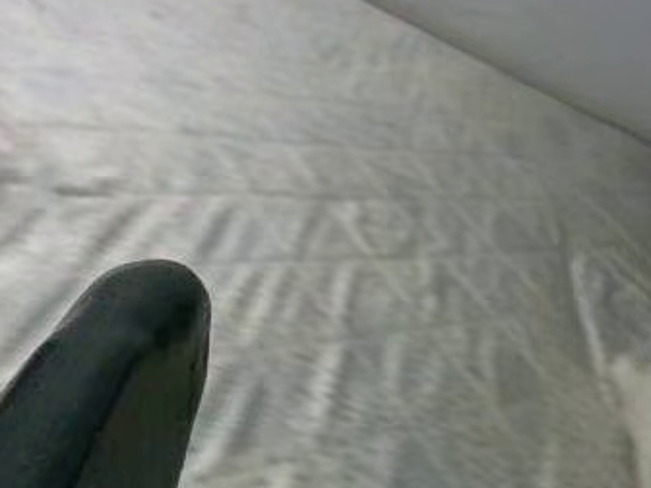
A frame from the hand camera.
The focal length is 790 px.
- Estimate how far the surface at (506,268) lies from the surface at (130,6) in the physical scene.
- 55.6 cm
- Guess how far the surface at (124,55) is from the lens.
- 90.6 cm
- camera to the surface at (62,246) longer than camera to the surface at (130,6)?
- no
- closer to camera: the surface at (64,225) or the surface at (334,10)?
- the surface at (64,225)
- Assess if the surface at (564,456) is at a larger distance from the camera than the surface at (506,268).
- no
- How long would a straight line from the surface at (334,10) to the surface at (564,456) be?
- 84.9 cm
